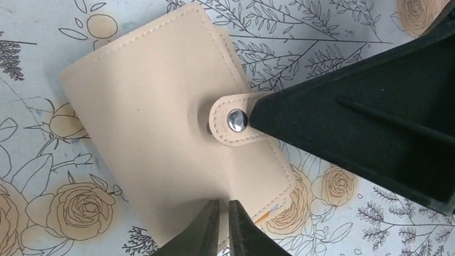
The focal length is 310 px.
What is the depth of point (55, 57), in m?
0.13
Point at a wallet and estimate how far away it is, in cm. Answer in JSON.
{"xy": [157, 88], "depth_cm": 13.7}
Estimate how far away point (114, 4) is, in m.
0.14
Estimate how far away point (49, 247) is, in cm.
13.4
